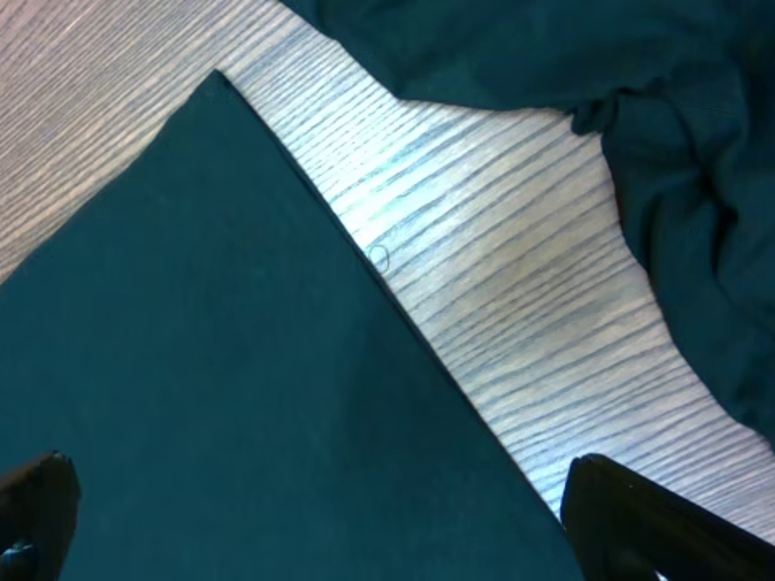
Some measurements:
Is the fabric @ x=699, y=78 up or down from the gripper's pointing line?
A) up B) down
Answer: A)
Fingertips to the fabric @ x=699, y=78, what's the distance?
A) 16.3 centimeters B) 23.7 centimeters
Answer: B)
